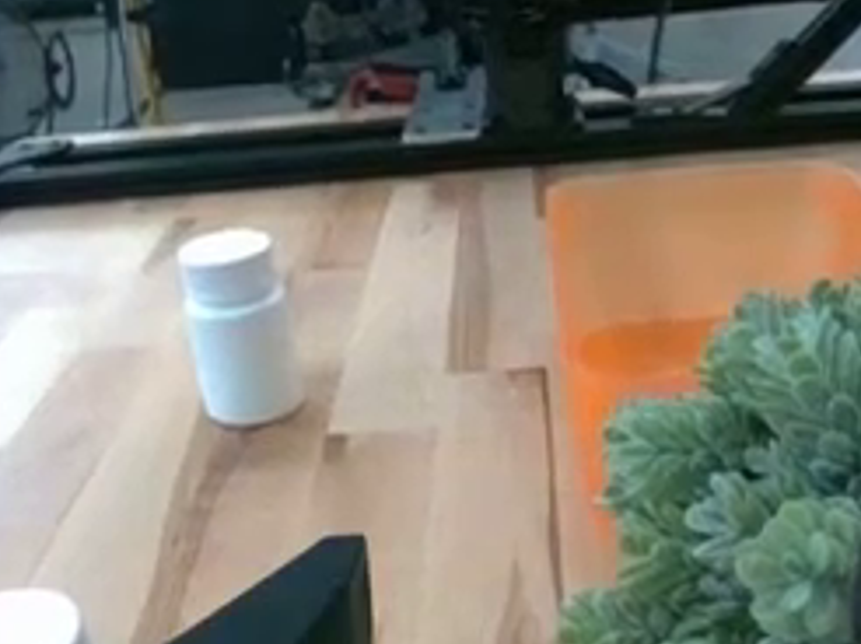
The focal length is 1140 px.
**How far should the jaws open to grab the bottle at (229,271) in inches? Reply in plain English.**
Measured across, the bottle at (229,271) comes to 1.5 inches.

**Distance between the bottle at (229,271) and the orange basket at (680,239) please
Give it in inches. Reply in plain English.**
From the bottle at (229,271) to the orange basket at (680,239) it is 7.6 inches.

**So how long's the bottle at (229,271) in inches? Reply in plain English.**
The estimate for the length of the bottle at (229,271) is 3.1 inches.

